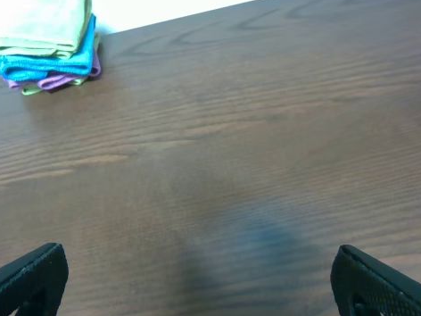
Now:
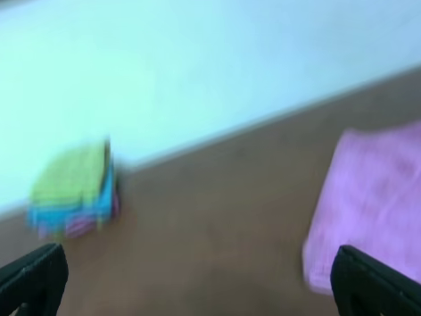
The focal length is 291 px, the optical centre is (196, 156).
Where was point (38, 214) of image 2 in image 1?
[6, 64]
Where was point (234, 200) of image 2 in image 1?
[230, 73]
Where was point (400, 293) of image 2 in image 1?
on the gripper
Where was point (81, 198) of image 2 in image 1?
[56, 51]
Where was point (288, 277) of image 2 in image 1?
[278, 152]
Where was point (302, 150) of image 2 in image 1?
[316, 29]
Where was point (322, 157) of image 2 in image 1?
[337, 38]
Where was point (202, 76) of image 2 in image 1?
out of view
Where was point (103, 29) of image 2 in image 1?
out of view
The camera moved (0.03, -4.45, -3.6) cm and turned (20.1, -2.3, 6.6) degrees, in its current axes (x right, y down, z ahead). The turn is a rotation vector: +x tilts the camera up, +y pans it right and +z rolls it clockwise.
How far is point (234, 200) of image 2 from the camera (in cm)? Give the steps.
Same point in image 1: (230, 73)
Lens distortion: small
With the camera's turn undone = (230, 73) rotated by (-20.1, 2.3, -6.6) degrees = (237, 173)
Shift in y = 173 - 200 = -27 px
Pixels from centre = 173 - 156 = 17 px
Depth = (focal length * move down - pixels from centre * move ahead) / shift = (291 * (-4.45) - 17 * (-3.6)) / (-27) = (-1294.95 - (-61.2)) / (-27) = -1233.75 / (-27) = 45.7 cm
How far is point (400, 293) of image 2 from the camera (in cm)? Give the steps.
Same point in image 1: it moves with the camera, so can't triangulate
Depth: about 6.4 cm
